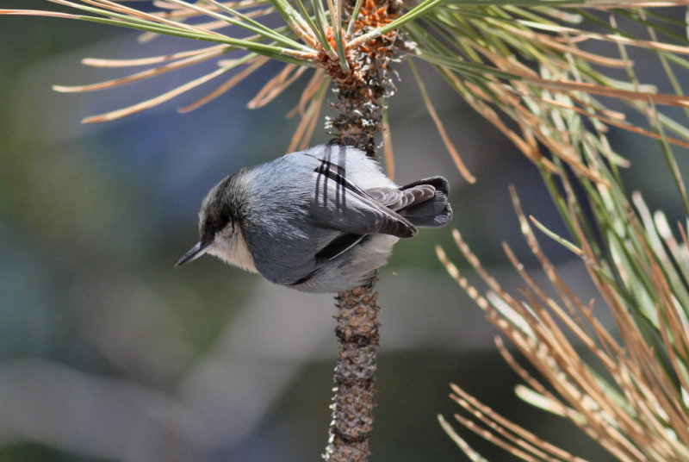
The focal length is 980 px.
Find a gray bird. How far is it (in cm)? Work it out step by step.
Position in the image: (315, 217)
Opposite edges: (199, 230), (450, 207)
Size in pixels = sqrt((450 - 199)^2 + (230 - 207)^2) = 252 px
Actual size ≈ 8.0 cm
Distance from the camera = focal length * actual size / size in pixels = 980 * 8.0 / 252 = 31.1 cm
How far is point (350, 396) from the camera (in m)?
0.29
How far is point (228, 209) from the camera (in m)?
0.33
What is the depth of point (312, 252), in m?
0.32
